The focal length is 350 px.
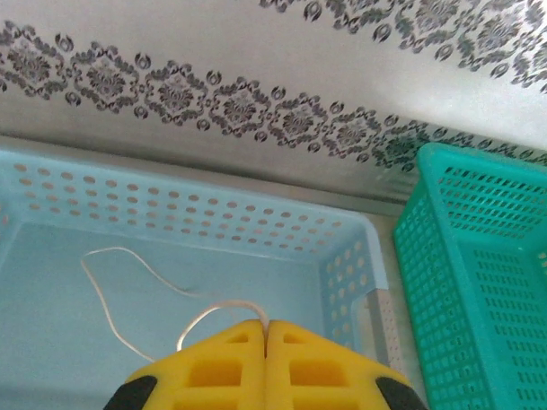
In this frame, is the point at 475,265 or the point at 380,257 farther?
the point at 475,265

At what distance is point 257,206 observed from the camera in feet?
0.90

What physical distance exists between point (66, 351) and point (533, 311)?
0.47 meters

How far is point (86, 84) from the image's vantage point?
0.30 metres

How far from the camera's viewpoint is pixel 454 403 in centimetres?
26.7

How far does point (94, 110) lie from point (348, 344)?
30.5 cm

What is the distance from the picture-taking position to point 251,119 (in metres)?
0.35

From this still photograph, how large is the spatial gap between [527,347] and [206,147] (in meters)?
0.40

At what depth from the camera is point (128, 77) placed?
0.986 feet

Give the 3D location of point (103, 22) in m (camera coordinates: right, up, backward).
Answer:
(-0.128, 0.137, -0.262)

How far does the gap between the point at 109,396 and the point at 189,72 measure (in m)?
0.26

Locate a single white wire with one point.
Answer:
[151,270]

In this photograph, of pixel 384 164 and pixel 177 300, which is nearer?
pixel 177 300

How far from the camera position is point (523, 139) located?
0.39 m

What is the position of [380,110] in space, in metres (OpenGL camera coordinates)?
(0.103, 0.091, -0.346)

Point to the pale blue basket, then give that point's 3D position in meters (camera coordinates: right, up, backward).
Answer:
[206, 217], at (-0.055, -0.010, -0.286)

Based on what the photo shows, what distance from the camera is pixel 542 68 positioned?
316 millimetres

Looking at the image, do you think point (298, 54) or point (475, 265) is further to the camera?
point (475, 265)

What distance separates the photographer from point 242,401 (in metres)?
0.06
